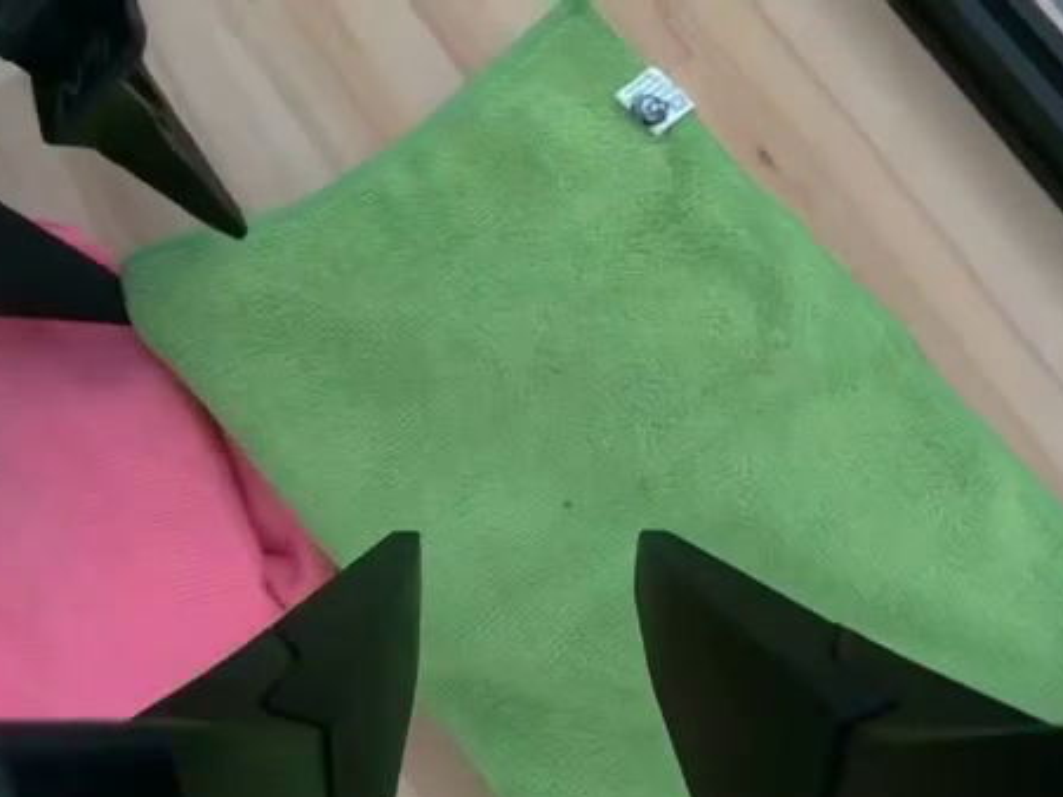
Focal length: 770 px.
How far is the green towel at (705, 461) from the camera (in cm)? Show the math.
Physical size ~ 19.0 cm
Edges: (449, 722), (869, 295)
Size in the image = sqrt((869 - 449)**2 + (722 - 295)**2) = 599 px
Distance = focal length * physical size / size in the image = 770 * 19.0 / 599 = 24.4 cm
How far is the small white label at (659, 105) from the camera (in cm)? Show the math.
Physical size ~ 2.1 cm
Edges: (634, 80), (676, 122)
Size in the image = sqrt((676 - 634)**2 + (122 - 80)**2) = 59 px
Distance = focal length * physical size / size in the image = 770 * 2.1 / 59 = 27.4 cm
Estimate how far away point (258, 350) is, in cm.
26.4
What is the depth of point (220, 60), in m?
0.284
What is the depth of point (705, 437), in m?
0.242
